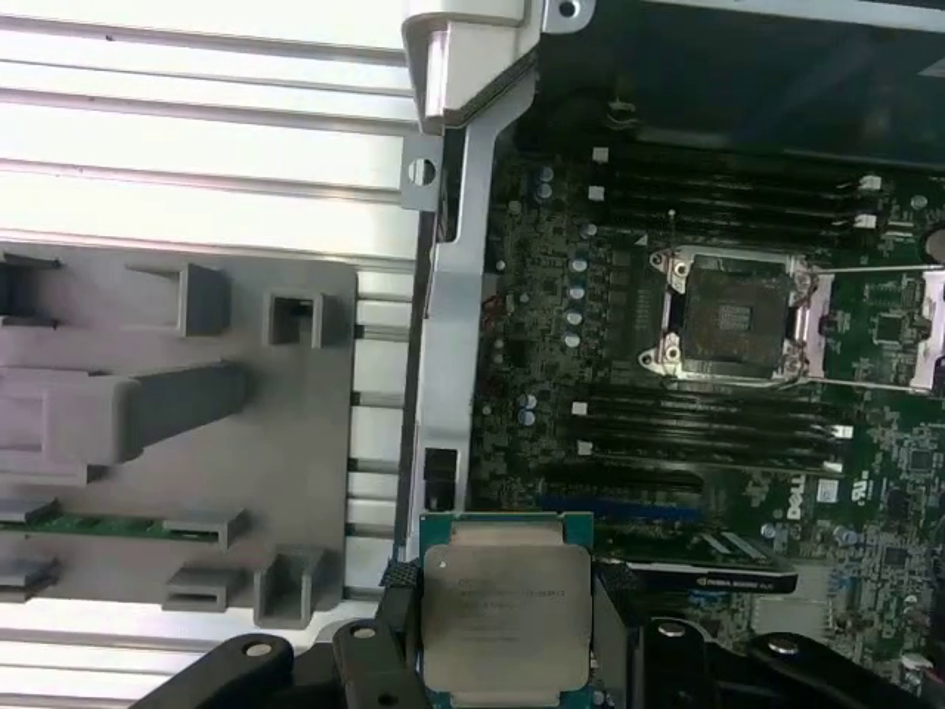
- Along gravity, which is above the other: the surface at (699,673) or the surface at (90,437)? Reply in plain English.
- It's the surface at (699,673).
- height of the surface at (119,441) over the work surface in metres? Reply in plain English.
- It's 0.142 m up.
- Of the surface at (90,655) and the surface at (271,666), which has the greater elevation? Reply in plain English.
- The surface at (271,666) is higher.
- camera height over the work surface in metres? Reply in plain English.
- The camera is at 0.343 m.
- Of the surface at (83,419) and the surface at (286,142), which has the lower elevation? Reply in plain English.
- It's the surface at (286,142).
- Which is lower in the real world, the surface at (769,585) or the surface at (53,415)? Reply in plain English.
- It's the surface at (769,585).
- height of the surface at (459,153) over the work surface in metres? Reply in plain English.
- It's 0.149 m up.
